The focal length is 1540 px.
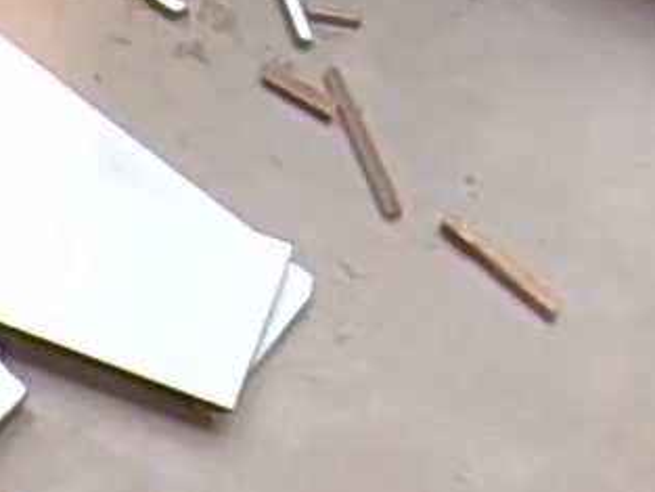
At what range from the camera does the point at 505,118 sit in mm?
544

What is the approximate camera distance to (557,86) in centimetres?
54.8

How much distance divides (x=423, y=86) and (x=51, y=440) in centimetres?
17.7

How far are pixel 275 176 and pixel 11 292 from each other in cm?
9.9

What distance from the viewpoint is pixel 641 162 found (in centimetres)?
53.9

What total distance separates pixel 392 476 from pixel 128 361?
0.307 feet

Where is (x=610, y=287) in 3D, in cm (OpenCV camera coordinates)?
(9.5, 1.4, 52.9)

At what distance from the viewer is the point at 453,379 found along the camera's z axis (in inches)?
20.53

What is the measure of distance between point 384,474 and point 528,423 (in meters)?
0.05

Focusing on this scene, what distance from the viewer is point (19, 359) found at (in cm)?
51.5

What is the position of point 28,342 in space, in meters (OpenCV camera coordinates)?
(-0.100, 0.032, 0.515)

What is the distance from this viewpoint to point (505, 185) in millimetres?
538

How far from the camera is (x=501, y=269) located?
1.729ft

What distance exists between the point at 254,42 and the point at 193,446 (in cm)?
14.4

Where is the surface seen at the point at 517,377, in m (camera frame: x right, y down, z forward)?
(0.063, 0.043, 0.522)

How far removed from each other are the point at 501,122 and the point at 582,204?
1.56 inches

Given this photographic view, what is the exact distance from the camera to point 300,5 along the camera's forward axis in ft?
1.80

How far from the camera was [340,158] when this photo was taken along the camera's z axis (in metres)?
0.54
